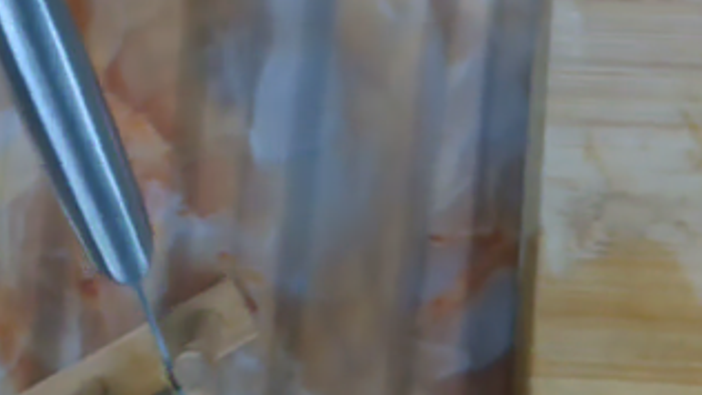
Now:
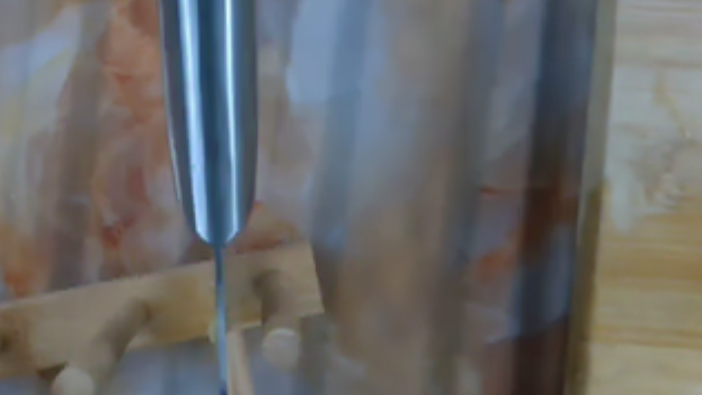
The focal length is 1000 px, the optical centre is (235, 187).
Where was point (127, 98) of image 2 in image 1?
hidden
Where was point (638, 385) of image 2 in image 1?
out of view
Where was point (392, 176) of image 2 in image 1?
[349, 227]
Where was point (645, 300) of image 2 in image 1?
[581, 337]
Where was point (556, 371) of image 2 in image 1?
out of view
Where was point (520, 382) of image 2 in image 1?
out of view
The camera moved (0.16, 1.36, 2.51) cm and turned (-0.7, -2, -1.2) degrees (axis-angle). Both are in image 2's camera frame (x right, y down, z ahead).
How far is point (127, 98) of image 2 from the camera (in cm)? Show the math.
In image 1: hidden, so can't triangulate
Depth by eye ≈ 31.3 cm
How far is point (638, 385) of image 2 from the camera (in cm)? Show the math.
In image 1: out of view, so can't triangulate
Depth by eye ≈ 29.4 cm
